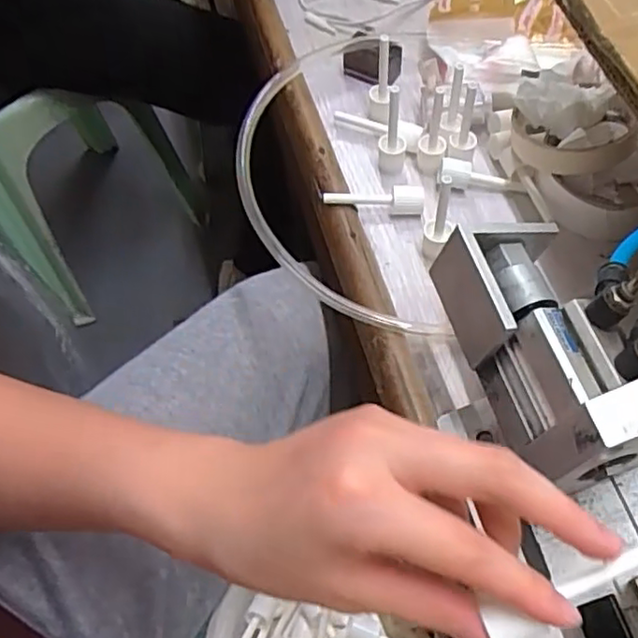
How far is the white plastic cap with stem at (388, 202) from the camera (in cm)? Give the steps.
Edge pixels: (321, 198), (423, 201)
Actual size ≈ 6.7 cm
Size in the image = √((423 - 321)² + (201 - 198)²) = 102 px
Focal length ≈ 640 px
Distance = focal length · actual size / size in the image = 640 · 6.7 / 102 = 42.0 cm
